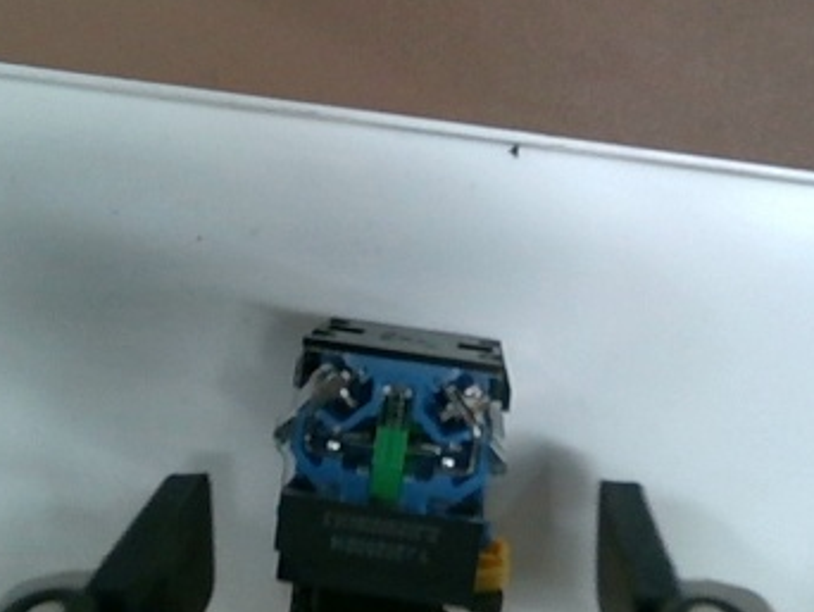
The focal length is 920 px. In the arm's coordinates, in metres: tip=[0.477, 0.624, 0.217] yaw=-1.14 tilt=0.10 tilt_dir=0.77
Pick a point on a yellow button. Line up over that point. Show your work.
Yellow button: at (386, 503)
Going straight down, the gripper lands at: (409, 517)
Error right in the image ≈ -0.002 m
Error up in the image ≈ 0.011 m
Image right, in the arm's axes = (cos(yaw), sin(yaw)) = (cos(-1.14), sin(-1.14)) = (0.418, -0.909)
Image up, in the arm's axes = (-sin(yaw), cos(yaw)) = (0.909, 0.418)
Move = error right × image right + error up × image up = -0.002 × (0.418, -0.909) + 0.011 × (0.909, 0.418) = (0.009, 0.006) m
Target = tip + move = (0.477, 0.624) + (0.009, 0.006) = (0.486, 0.630) m
Distance to move = √(0.009² + 0.006²) = 0.011 m
Lined up already (within 0.02 m)? 0.011 < 0.02, so yes
